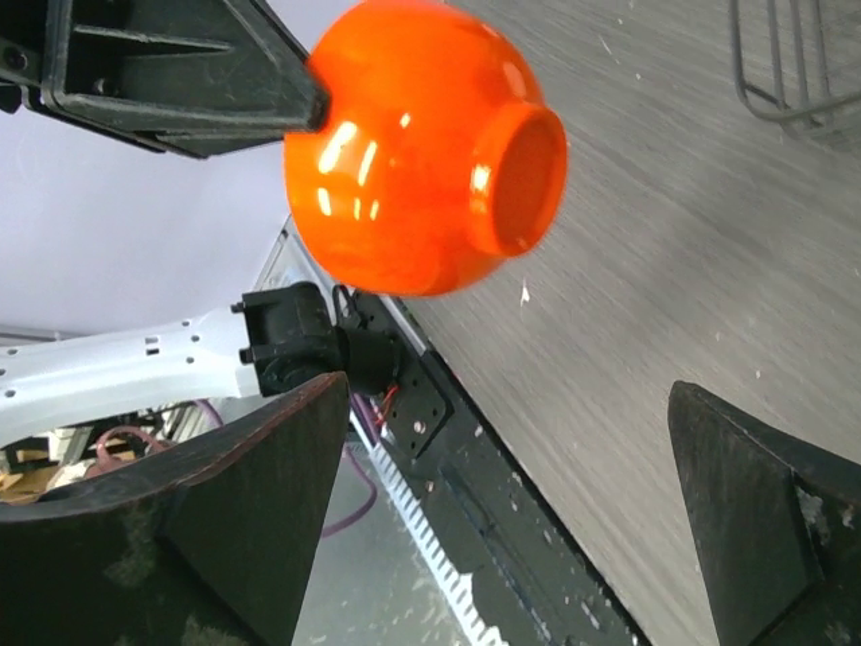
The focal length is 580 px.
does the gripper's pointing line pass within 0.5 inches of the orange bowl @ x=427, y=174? no
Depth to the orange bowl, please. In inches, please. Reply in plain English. Roughly 6.9 inches.
